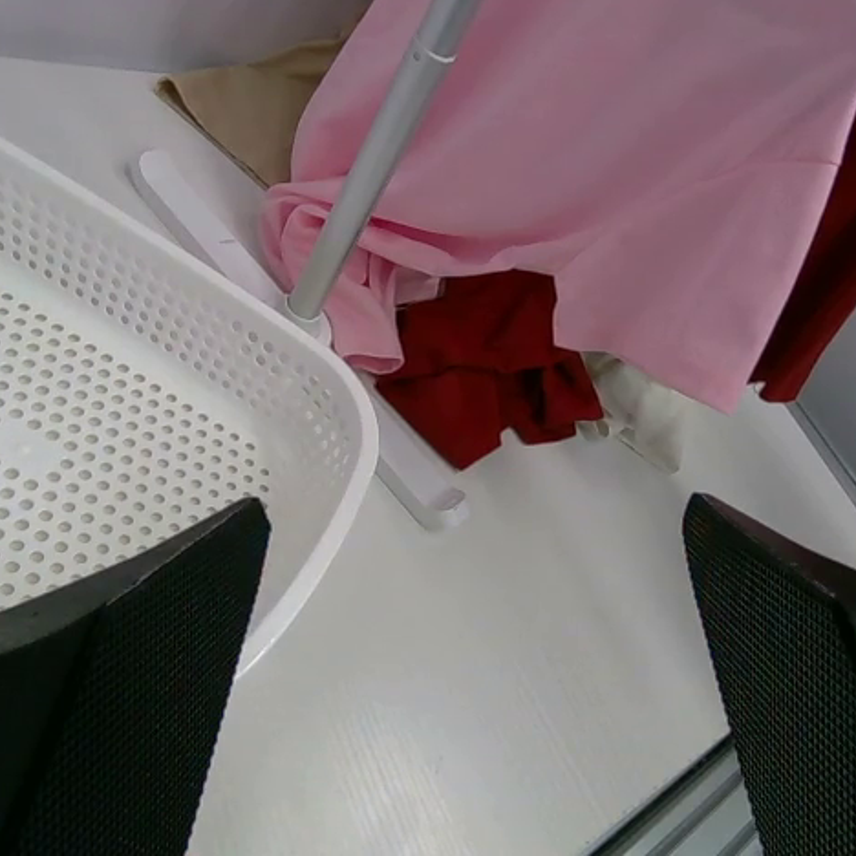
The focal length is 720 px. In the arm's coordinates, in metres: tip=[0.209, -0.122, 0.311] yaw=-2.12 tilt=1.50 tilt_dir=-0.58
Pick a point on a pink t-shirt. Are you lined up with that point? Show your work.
Pink t-shirt: at (620, 180)
Spot straight below the gripper: (225, 759)
Gap right in the image ≈ 0.131 m
Gap up in the image ≈ 0.284 m
Image right, in the arm's axes = (cos(yaw), sin(yaw)) = (cos(-2.12), sin(-2.12)) = (-0.522, -0.853)
Image up, in the arm's axes = (-sin(yaw), cos(yaw)) = (0.853, -0.522)
Move = gap right · image right + gap up · image up = 0.131 · (-0.522, -0.853) + 0.284 · (0.853, -0.522) = (0.174, -0.260) m
New position = tip + move = (0.209, -0.122) + (0.174, -0.260) = (0.383, -0.382) m
Length of the move = √(0.174² + (-0.260)²) = 0.313 m
Lined up (within 0.02 m)? 0.313 ≥ 0.02, so no
